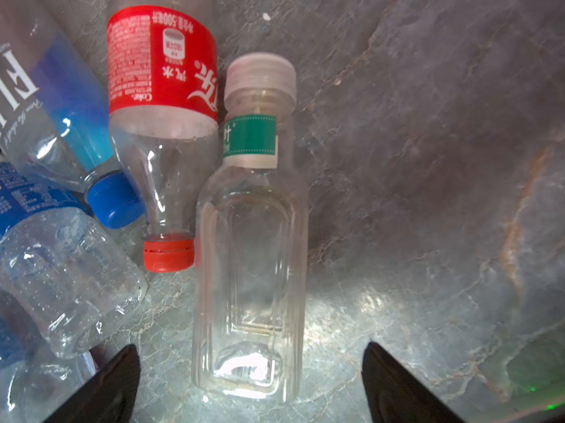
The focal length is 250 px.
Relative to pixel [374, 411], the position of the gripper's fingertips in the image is higher.
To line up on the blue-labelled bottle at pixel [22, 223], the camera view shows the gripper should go up.
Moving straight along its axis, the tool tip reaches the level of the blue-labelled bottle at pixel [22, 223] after 6.9 centimeters.
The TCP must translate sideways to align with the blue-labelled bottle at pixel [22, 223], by 13.8 centimeters to the left.
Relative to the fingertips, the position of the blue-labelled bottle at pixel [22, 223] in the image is higher.
